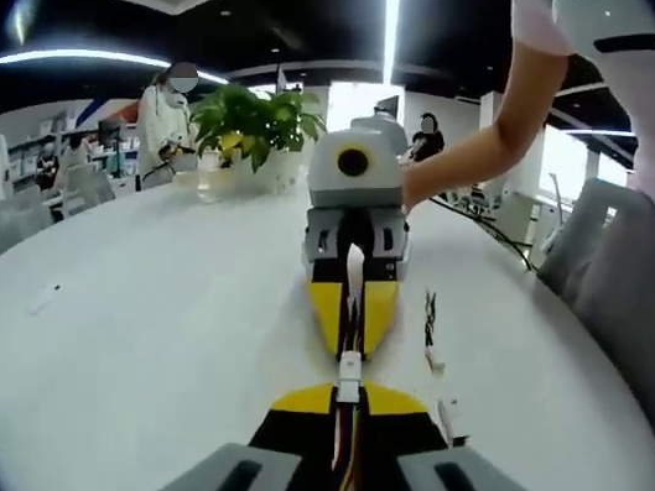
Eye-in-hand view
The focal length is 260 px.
Input: Answer this for the image: the spot at pixel (443, 302) closer to the camera than the spot at pixel (145, 153)?
Output: Yes.
Input: Between the spot at pixel (557, 196) and the spot at pixel (297, 42), which is at greater depth?
Output: The spot at pixel (297, 42).
Input: How far back is the spot at pixel (457, 83) relative to the spot at pixel (203, 455), as seen by the camera?
Output: 363.4 cm.
Input: How far are the spot at pixel (446, 218) and the spot at pixel (557, 196) from each other?
Output: 136.7 cm.
Input: is the camera less than 32 cm away from the spot at pixel (446, 218)
Output: No.
Input: How far is the spot at pixel (145, 153) from the spot at pixel (297, 42)?
Output: 360.1 cm.
Input: Please compute the straight-line distance between the spot at pixel (457, 83) and the spot at pixel (203, 455).
Output: 536.6 cm.
